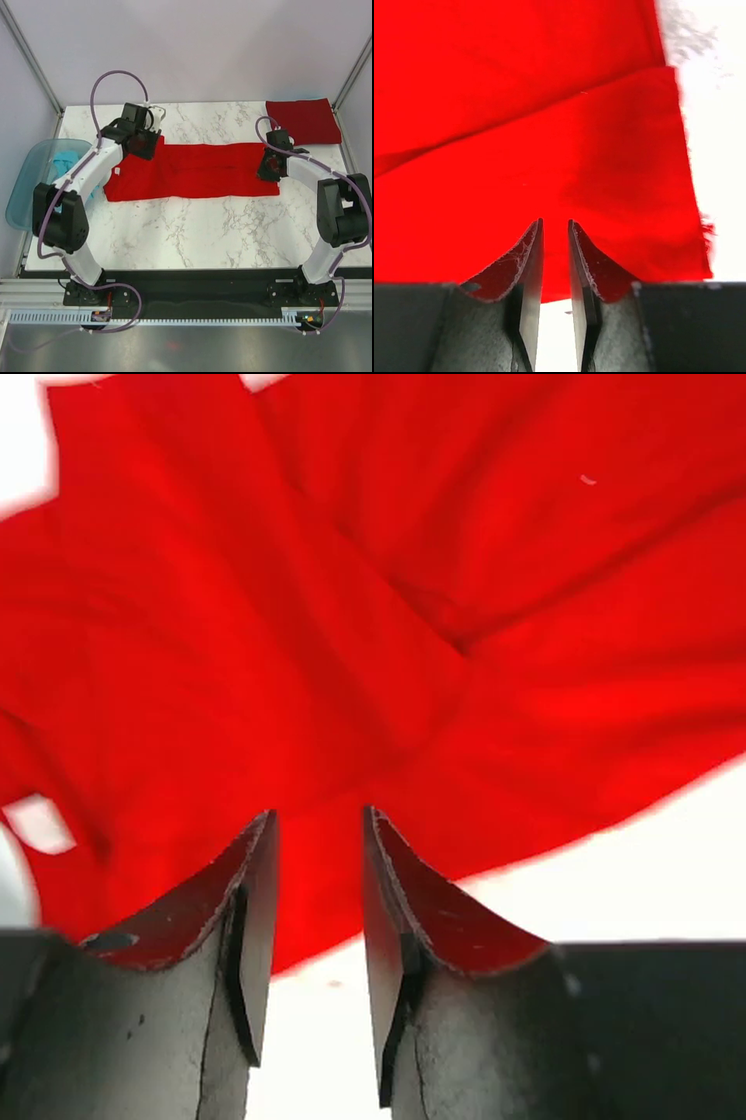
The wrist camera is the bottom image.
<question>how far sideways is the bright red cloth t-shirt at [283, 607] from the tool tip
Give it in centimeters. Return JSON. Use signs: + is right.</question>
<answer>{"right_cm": -1.5}</answer>
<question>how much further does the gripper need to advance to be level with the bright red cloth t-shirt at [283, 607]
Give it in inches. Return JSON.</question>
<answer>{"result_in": 5.3}</answer>
